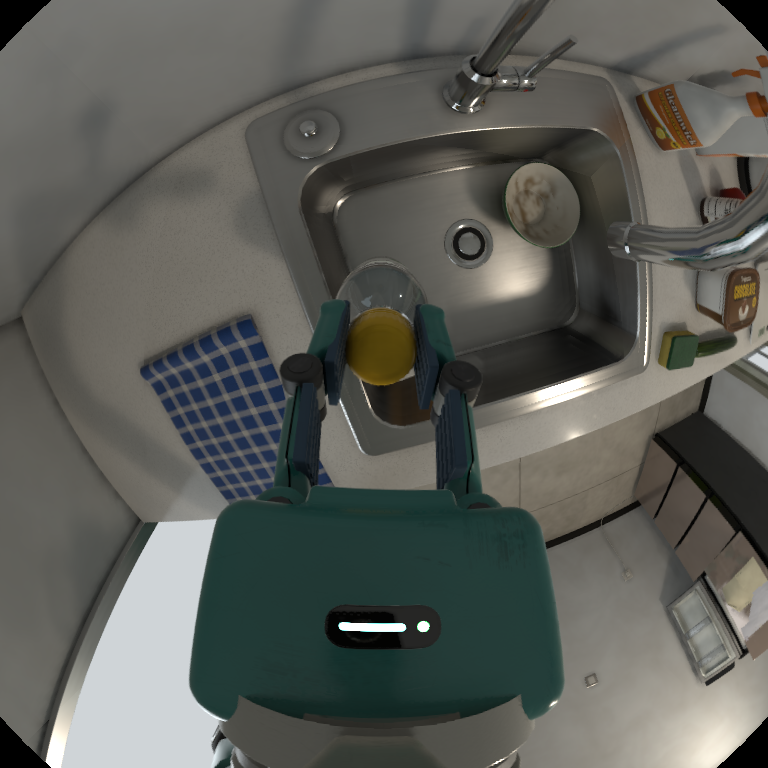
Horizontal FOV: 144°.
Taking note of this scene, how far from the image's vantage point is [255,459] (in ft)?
1.533

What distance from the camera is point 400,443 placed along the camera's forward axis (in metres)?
0.456

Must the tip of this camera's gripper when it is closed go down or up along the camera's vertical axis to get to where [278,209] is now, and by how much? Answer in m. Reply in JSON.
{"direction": "up", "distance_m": 0.188}

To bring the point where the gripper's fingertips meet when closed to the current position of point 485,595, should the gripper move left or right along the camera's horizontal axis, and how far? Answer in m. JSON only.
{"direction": "right", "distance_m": 0.019}

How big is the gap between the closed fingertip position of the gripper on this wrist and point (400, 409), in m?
0.354

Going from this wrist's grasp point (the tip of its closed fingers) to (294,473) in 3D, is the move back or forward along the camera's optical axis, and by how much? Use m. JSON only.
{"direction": "back", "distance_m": 0.055}

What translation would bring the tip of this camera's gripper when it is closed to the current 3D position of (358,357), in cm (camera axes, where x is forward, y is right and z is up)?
(-0.8, -0.9, -0.8)

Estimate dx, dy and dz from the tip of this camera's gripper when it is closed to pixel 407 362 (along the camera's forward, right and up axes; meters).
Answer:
(-0.007, 0.011, -0.010)

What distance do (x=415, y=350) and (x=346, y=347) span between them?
0.029 m

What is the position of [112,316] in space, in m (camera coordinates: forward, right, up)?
(0.351, -0.441, 0.110)

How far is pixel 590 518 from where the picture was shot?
2.042 metres

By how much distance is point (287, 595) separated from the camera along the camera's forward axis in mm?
42

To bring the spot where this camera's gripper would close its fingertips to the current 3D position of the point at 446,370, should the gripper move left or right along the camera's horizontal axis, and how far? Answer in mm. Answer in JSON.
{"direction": "right", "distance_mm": 23}

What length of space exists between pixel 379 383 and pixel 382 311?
0.031 m

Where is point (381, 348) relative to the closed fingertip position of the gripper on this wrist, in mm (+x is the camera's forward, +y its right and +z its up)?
(-10, 0, -4)

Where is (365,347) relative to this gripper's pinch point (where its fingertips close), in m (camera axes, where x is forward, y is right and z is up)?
(-0.010, -0.006, -0.004)

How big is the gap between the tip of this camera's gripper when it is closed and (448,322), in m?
0.444

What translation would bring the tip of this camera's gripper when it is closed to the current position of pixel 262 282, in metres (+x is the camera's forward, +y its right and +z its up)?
(0.214, -0.151, 0.108)

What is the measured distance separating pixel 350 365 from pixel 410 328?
3.0 centimetres

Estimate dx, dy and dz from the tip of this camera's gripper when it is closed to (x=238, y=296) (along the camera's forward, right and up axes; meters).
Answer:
(0.220, -0.187, 0.094)
